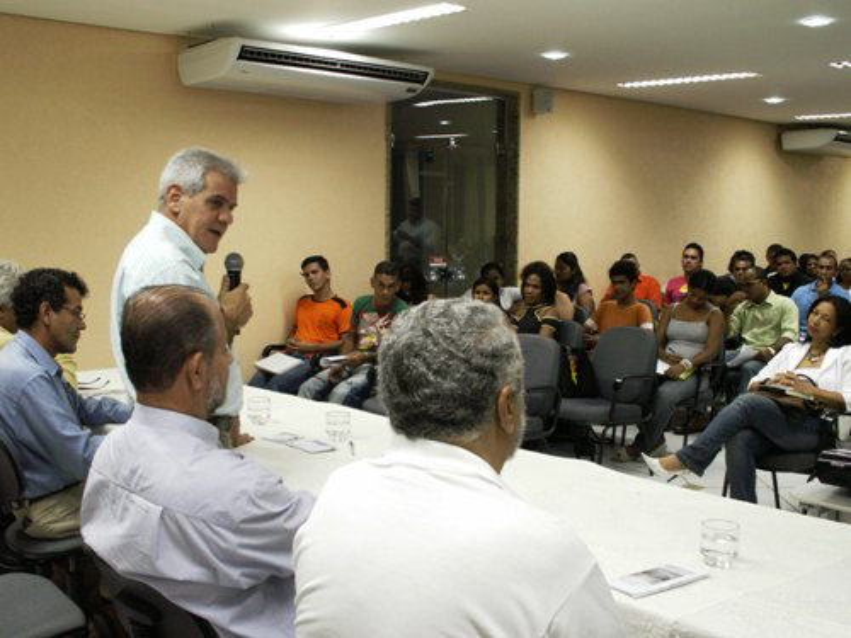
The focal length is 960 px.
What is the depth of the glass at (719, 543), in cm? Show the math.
Edge pixels: (719, 518), (719, 568)
Real span ≈ 10.3 cm
Span in the image = 568 - 518 = 50 px
Distance = focal length * real span / span in the image = 960 * 10.3 / 50 = 197.8 cm
